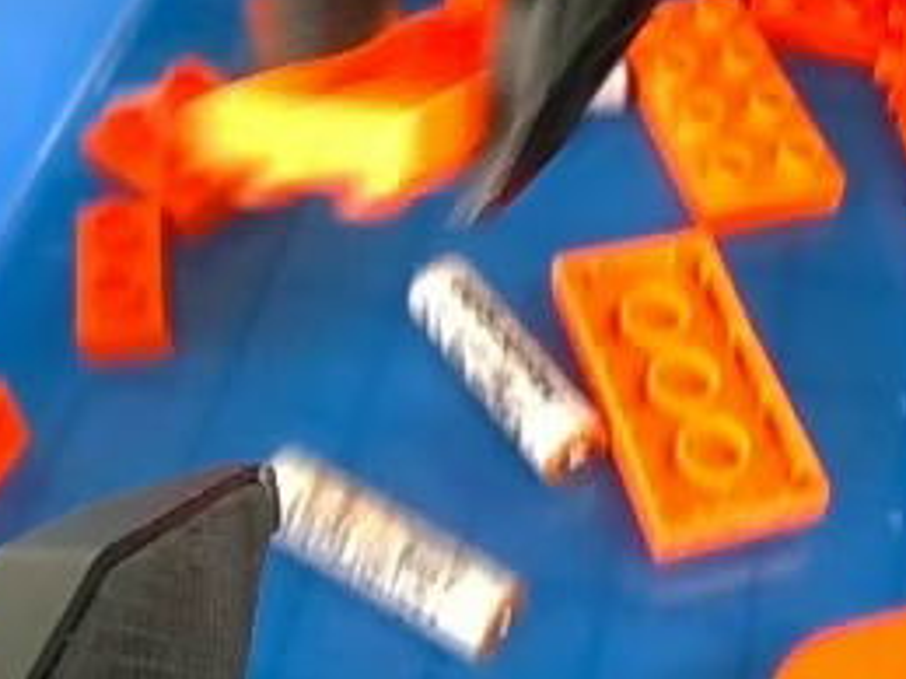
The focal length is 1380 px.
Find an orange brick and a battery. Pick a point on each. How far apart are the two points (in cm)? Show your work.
Orange brick: at (718, 470), depth ≈ 22.9 cm
Battery: at (348, 533), depth ≈ 22.2 cm
Difference across the image ≈ 6.1 cm
Depth difference = 22.9 − 22.2 = 0.7 cm
Straight-line distance = √(difference across the image² + depth difference²) = √(6.1² + 0.7²) = 6.1 cm
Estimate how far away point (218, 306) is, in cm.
25.1
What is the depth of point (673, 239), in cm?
25.0
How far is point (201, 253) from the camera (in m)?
0.258
